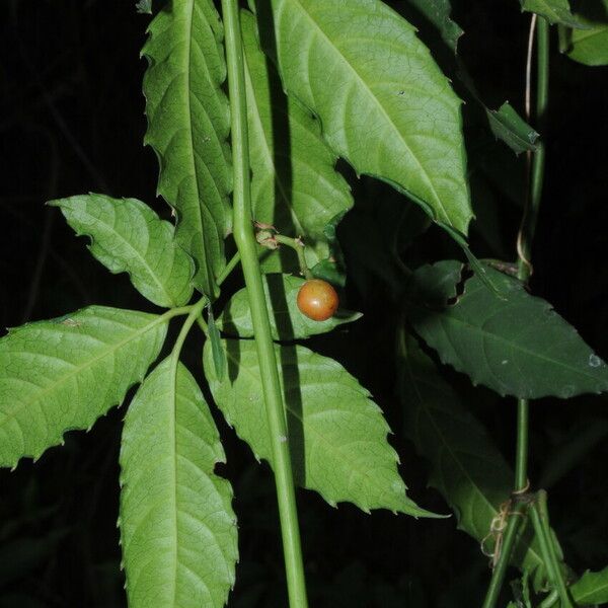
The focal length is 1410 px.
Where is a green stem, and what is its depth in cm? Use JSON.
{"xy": [548, 547], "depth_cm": 36.0}
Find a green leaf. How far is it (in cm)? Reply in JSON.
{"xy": [288, 161], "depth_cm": 30.7}
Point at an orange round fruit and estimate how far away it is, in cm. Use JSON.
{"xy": [317, 300], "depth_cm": 27.9}
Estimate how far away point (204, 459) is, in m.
0.288
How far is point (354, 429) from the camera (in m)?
0.292
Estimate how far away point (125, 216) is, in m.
0.299
